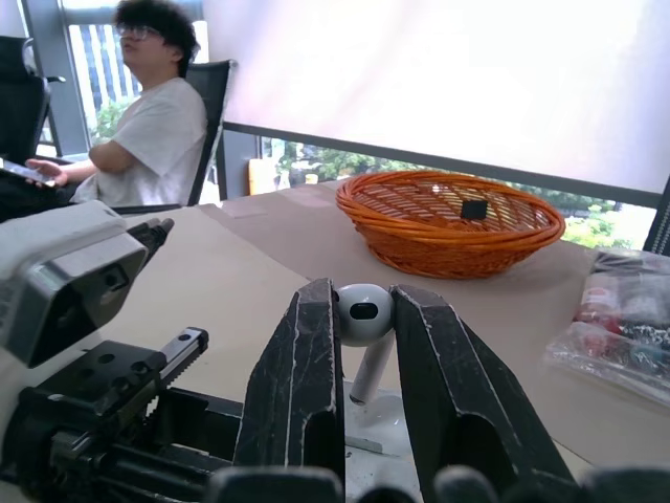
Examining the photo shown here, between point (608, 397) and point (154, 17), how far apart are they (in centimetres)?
119.9

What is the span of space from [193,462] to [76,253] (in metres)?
0.076

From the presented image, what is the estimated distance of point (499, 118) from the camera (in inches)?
31.72

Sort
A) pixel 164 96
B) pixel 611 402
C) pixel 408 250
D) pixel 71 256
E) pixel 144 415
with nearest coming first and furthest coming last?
pixel 71 256
pixel 144 415
pixel 611 402
pixel 408 250
pixel 164 96

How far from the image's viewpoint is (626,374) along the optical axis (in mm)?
296

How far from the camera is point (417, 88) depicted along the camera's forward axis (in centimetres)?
90.1

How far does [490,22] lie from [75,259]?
0.871 m

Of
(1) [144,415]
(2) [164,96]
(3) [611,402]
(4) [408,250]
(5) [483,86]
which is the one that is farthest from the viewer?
(2) [164,96]

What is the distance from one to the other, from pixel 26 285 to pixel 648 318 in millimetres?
409

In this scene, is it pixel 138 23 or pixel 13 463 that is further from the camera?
pixel 138 23

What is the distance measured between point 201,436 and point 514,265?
1.398 feet

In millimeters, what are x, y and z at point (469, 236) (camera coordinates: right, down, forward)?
(127, -16, 392)

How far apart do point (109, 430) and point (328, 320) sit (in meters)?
0.101

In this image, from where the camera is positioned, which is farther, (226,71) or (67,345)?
(226,71)

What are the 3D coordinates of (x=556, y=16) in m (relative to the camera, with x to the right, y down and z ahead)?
(0.379, -0.410, 0.701)

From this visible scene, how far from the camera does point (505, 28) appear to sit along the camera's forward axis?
76.0 cm

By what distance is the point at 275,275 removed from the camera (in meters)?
0.458

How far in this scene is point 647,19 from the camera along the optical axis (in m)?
0.623

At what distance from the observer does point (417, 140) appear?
92.6 centimetres

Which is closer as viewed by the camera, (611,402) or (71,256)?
(71,256)

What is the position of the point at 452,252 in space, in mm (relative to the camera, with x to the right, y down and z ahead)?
(115, -1, 408)

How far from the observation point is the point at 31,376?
13.6cm

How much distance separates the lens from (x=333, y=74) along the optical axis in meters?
1.035
